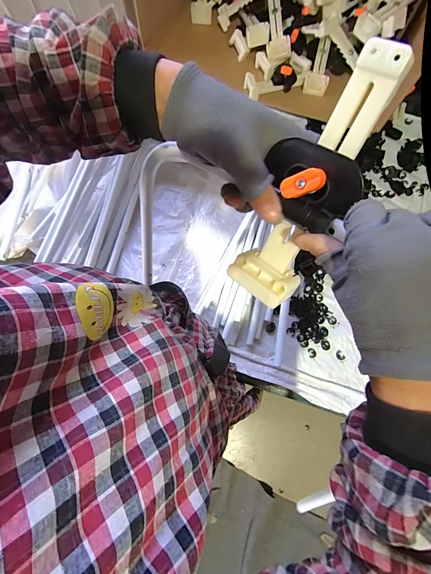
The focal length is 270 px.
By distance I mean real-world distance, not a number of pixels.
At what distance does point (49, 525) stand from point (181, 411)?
0.301ft

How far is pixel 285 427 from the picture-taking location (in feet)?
4.056

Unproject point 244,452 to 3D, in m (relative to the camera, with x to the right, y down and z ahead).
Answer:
(0.132, 0.747, 1.211)

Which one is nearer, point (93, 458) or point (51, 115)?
point (93, 458)

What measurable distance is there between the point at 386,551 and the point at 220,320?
46.9cm

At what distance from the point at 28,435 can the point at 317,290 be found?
619mm

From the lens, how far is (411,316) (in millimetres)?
145

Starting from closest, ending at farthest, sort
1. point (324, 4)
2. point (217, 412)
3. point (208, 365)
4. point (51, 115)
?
point (51, 115)
point (217, 412)
point (208, 365)
point (324, 4)

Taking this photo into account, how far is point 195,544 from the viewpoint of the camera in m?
0.150

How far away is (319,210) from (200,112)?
11.1cm

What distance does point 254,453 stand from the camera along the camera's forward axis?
1.209 m

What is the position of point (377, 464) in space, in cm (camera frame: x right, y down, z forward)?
(9.5, 10.4, 15.7)

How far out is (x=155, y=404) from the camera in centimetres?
17.7

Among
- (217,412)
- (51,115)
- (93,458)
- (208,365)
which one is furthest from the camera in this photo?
(208,365)

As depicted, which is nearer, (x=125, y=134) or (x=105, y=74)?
(x=105, y=74)

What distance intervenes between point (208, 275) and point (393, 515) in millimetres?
533

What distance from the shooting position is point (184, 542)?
0.147m

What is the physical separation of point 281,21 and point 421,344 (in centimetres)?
103.3

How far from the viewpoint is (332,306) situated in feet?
2.103

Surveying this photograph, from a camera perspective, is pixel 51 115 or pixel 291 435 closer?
pixel 51 115

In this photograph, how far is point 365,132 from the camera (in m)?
0.191

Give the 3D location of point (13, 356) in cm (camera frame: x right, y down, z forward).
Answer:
(-8.5, 2.9, 11.3)

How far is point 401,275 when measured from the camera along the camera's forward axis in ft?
0.462
